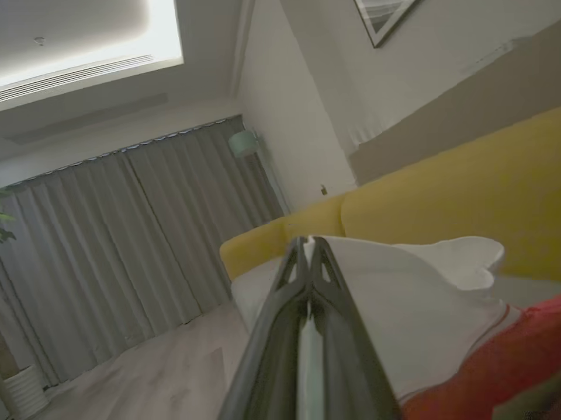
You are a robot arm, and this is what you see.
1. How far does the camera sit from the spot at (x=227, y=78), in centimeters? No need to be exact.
Around 322 cm.
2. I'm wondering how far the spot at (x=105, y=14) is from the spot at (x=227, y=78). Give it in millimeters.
Around 1270 mm.
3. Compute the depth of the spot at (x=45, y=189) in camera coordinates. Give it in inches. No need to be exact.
Around 120 in.
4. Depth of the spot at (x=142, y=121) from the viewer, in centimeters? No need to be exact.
Around 329 cm.
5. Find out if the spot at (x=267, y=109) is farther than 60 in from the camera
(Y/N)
Y.
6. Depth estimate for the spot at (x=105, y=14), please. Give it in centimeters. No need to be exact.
Around 214 cm.
